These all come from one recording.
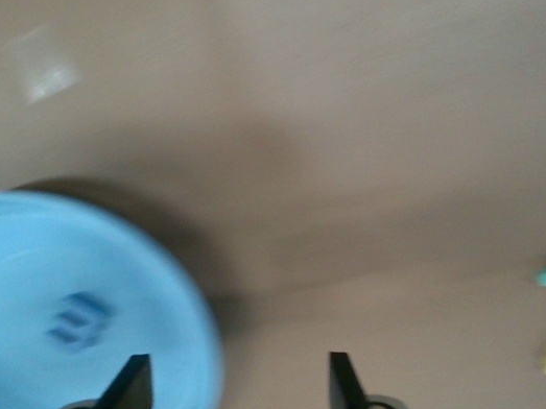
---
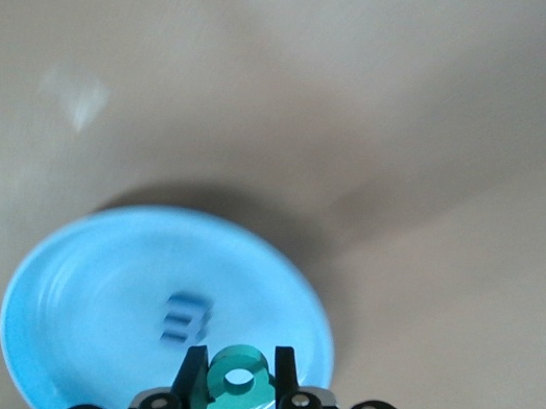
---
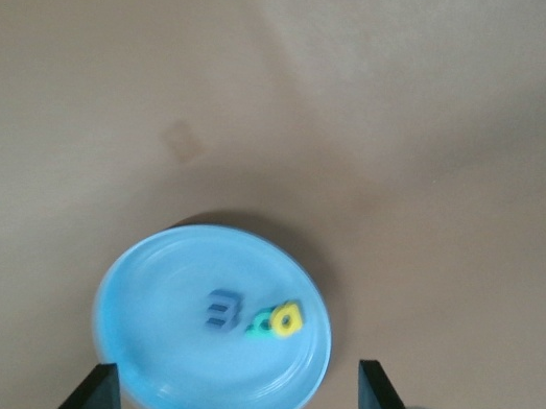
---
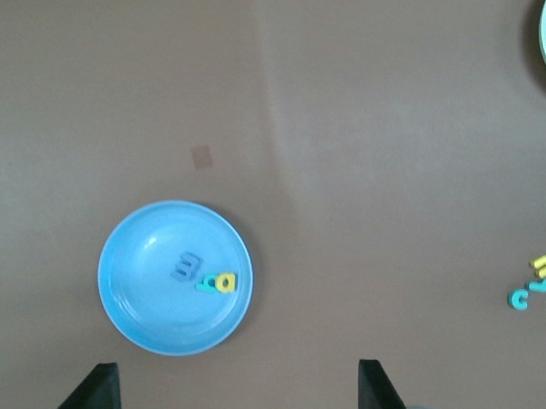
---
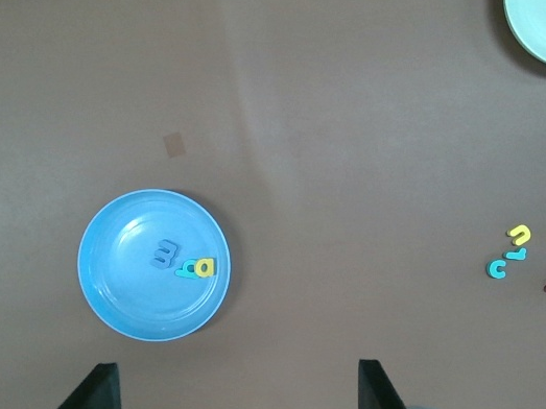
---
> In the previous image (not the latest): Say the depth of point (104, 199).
I'd say 53.1 cm.
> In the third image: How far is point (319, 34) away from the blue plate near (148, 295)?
About 24.8 cm apart.
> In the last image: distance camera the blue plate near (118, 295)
Roughly 53.4 cm from the viewpoint.
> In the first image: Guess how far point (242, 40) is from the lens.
It's roughly 19.9 cm from the lens.
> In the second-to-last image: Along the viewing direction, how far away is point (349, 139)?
I'd say 53.4 cm.
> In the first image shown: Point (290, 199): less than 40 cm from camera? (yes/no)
Yes
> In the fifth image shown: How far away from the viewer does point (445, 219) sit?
I'd estimate 54.1 cm.
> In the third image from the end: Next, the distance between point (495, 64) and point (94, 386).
They're about 30.2 cm apart.
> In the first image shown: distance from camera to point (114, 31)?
I'd estimate 19.9 cm.
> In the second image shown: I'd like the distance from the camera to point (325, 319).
It's 25.2 cm away.
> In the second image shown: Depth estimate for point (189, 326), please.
The depth is 24.5 cm.
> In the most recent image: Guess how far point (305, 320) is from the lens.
Depth: 54.3 cm.
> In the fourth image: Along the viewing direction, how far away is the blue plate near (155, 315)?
Around 52.8 cm.
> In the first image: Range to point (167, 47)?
Point (167, 47) sits about 20.1 cm away.
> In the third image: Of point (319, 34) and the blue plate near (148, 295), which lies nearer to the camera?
Point (319, 34) is nearer the lens.
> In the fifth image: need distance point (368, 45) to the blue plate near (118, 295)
Straight line: 46.7 cm.
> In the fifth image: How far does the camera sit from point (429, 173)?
I'd say 53.9 cm.
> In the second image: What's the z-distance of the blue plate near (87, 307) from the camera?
About 24.4 cm.
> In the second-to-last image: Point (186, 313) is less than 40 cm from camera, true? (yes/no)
No
